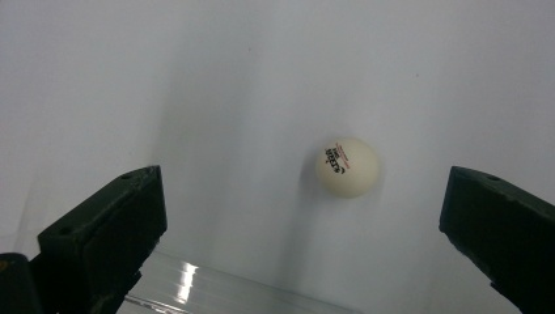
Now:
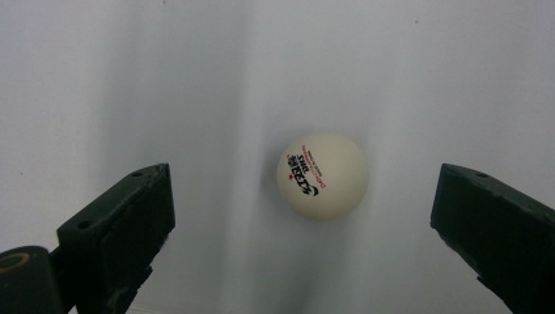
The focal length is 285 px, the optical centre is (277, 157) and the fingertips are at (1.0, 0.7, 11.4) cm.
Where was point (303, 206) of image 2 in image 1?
[332, 180]
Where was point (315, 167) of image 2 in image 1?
[344, 155]
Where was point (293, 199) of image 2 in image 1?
[327, 176]
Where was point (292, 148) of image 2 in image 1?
[328, 145]
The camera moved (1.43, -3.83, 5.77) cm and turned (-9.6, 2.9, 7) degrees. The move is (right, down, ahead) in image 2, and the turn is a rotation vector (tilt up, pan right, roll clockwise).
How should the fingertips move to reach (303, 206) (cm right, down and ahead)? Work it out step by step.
In image 1: (332, 180)
Lens distortion: small
With the camera's turn undone = (332, 180) rotated by (9.6, -2.9, -7) degrees = (317, 126)
Parallax in y = 126 - 206 = -80 px
Pixels from centre = 126 - 157 = -31 px
Depth = (focal length * move down - pixels from centre * move ahead) / parallax = (285 * (-3.83) - (-31) * 5.77) / (-80) = (-1091.55 - (-178.87)) / (-80) = -912.68 / (-80) = 11.4 cm
Right of the camera = (x - centre x) * depth / focal length = (303 - 277) * 11.4 / 285 = 1.0 cm
Down from the camera = (y - centre y) * depth / focal length = (206 - 157) * 11.4 / 285 = 2.0 cm
Offset = (right, down, depth) - fingertips = (1.0, 2.0, 11.4) - (1.0, 0.7, 11.4) = (0.0, 1.3, 0.0) cm
Is that point where the fingertips would close? maybe
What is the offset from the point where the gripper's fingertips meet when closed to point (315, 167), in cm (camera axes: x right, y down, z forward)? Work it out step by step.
In image 1: (344, 155)
Lens distortion: small
With the camera's turn undone = (344, 155) rotated by (9.6, -2.9, -7) degrees = (326, 100)
Parallax in y = 100 - 167 = -67 px
Pixels from centre = 100 - 157 = -57 px
Depth = (focal length * move down - pixels from centre * move ahead) / parallax = (285 * (-3.83) - (-57) * 5.77) / (-67) = (-1091.55 - (-328.89)) / (-67) = -762.66 / (-67) = 11.4 cm
Right of the camera = (x - centre x) * depth / focal length = (315 - 277) * 11.4 / 285 = 1.5 cm
Down from the camera = (y - centre y) * depth / focal length = (167 - 157) * 11.4 / 285 = 0.4 cm
Offset = (right, down, depth) - fingertips = (1.5, 0.4, 11.4) - (1.0, 0.7, 11.4) = (0.5, -0.3, 0.0) cm
Is that point where the fingertips would close? yes
